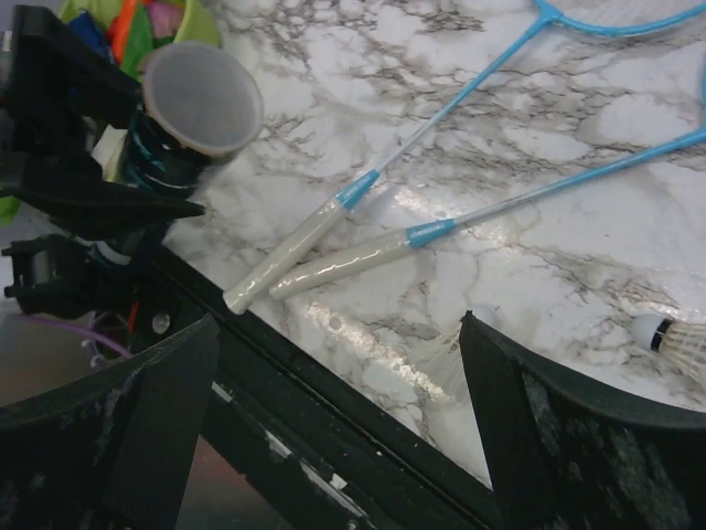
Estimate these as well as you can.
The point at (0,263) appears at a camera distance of 17.9in.
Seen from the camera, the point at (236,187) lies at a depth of 21.3in.
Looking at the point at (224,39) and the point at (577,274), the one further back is the point at (224,39).
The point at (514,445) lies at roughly 3.9in from the camera.
